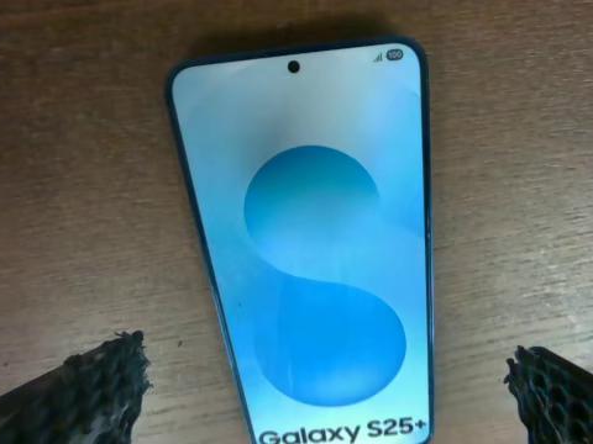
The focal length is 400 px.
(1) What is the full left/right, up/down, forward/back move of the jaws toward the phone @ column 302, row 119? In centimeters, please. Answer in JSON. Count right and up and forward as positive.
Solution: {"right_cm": -0.9, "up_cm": 4.8, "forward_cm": 4.7}
